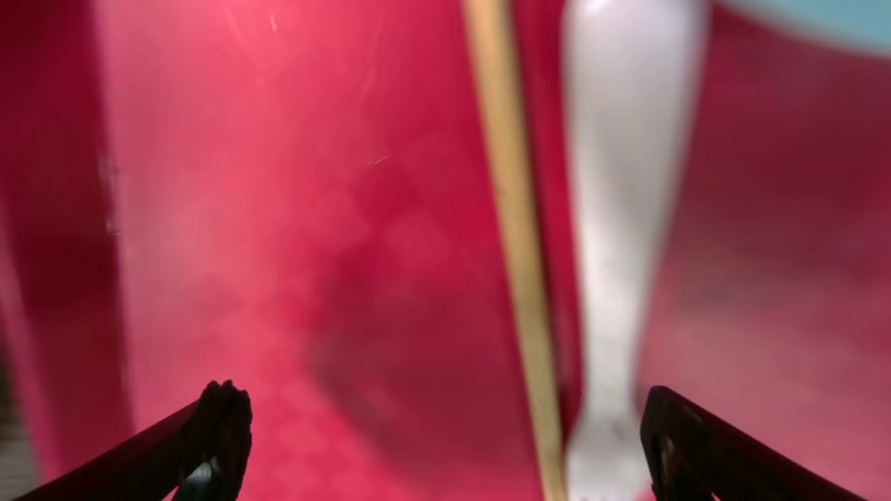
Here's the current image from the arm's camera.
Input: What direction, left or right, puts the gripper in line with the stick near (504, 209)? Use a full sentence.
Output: Horizontally, the stick near (504, 209) is offset from the gripper to the right.
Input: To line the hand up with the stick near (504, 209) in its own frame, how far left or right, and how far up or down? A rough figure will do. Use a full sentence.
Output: It's 1 cm to the right and 4 cm up in the gripper's frame.
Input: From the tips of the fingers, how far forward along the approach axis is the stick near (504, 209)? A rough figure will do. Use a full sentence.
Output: The stick near (504, 209) lies ahead of the gripper tips, along the gripper axis, by 2 cm.
